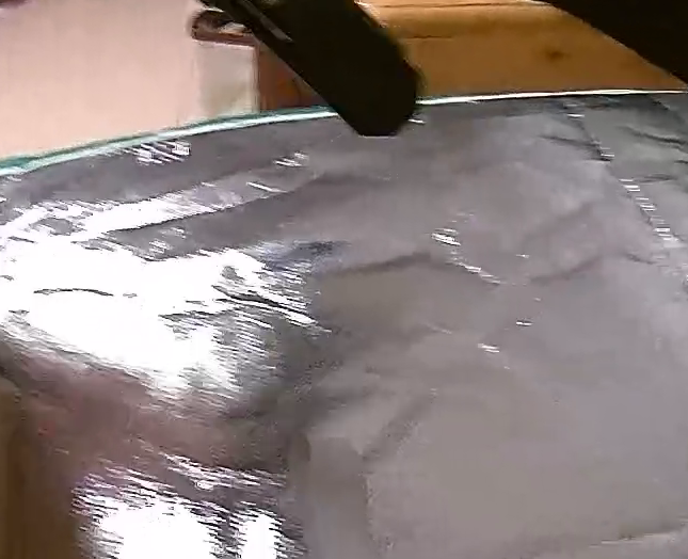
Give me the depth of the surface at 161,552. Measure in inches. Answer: 7.5 in
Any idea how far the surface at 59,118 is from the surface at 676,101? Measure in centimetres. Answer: 145.4 cm
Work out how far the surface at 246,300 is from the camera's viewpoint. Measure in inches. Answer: 10.3 in
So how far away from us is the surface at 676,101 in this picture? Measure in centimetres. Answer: 36.3 cm
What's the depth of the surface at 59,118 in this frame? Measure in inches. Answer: 62.3 in
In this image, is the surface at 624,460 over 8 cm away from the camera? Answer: yes
